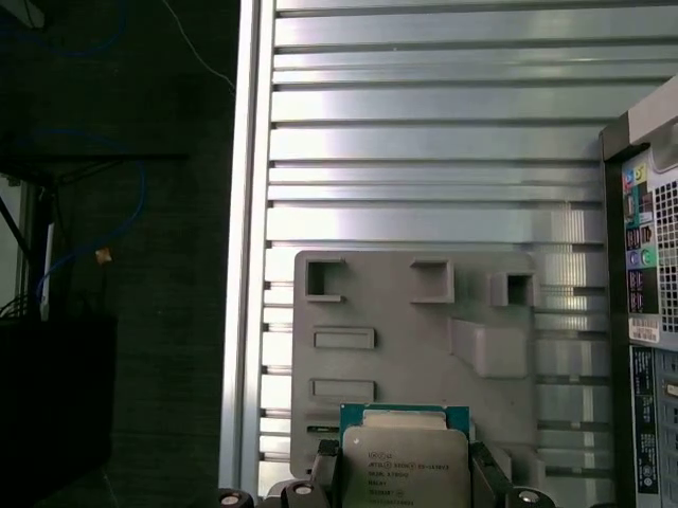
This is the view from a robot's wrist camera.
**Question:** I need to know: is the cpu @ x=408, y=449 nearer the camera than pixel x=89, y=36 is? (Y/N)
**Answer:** Y

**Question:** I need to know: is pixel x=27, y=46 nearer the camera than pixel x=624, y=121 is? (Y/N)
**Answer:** N

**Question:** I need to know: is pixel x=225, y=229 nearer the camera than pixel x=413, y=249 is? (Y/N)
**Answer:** N

